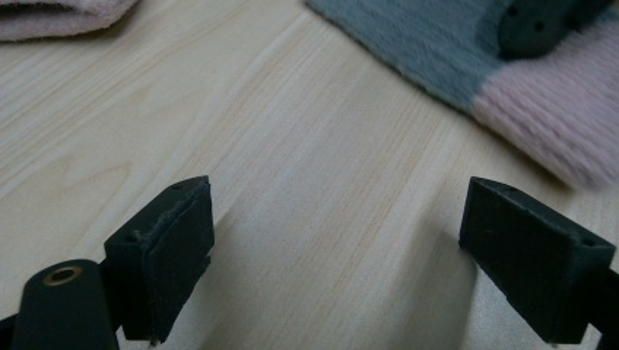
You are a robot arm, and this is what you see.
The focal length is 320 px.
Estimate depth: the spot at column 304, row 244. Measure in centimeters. Roughly 10.2 centimeters from the viewpoint.
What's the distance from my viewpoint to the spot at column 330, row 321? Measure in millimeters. 92 millimeters.
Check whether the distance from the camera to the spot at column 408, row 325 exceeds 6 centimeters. Yep
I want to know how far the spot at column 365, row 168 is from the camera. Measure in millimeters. About 116 millimeters from the camera.
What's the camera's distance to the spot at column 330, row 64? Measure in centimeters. About 14.1 centimeters from the camera.
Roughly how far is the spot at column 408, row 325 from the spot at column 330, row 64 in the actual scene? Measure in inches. That's roughly 4.2 inches.
